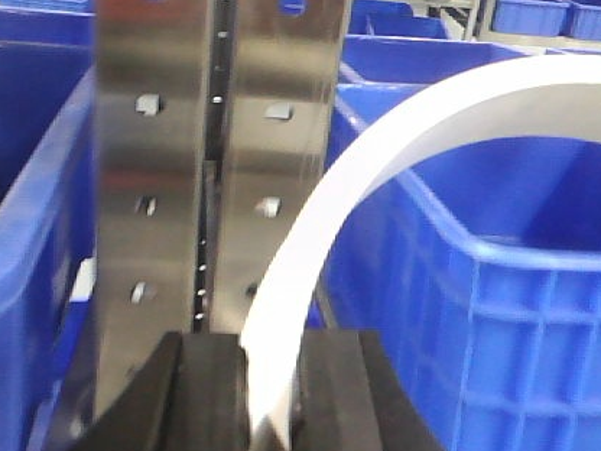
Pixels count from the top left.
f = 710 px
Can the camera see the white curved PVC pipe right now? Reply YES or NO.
YES
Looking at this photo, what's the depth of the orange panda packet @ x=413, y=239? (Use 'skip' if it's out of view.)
skip
